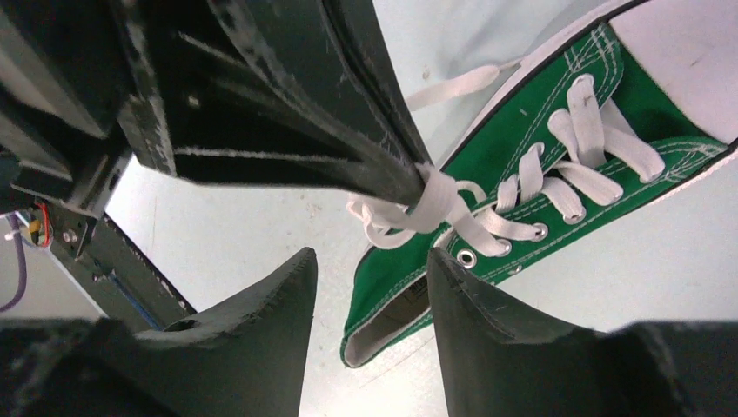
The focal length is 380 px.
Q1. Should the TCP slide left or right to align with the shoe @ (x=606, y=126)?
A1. Should be right.

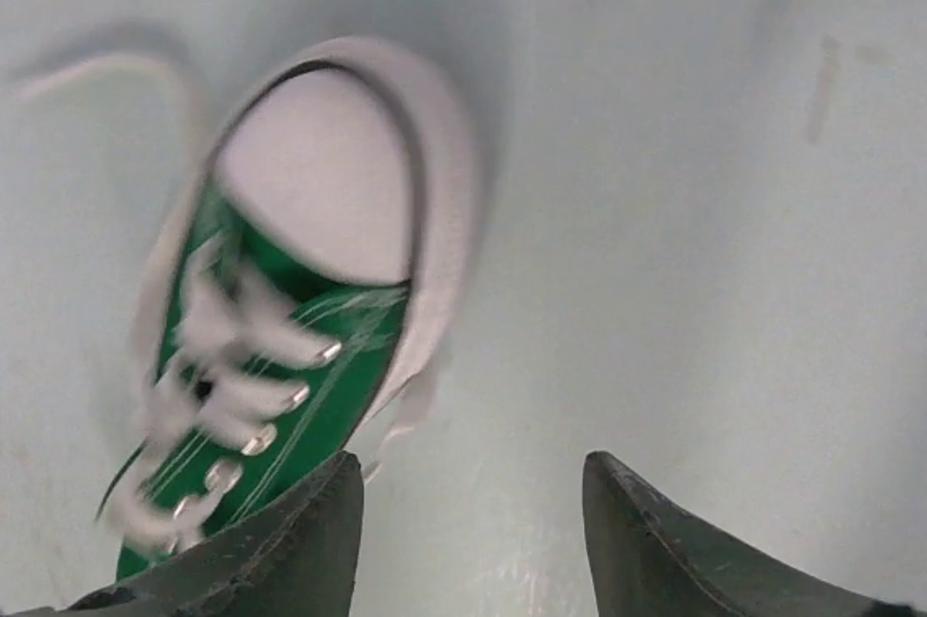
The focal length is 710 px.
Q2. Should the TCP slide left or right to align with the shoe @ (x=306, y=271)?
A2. Should be left.

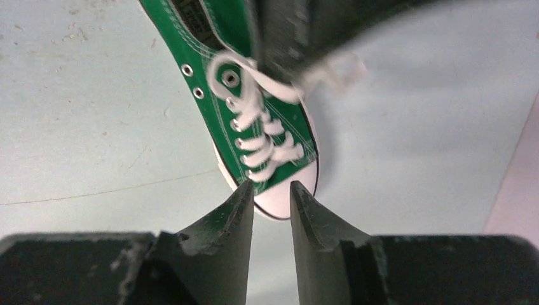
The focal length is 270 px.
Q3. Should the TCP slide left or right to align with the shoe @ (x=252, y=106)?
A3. Should be left.

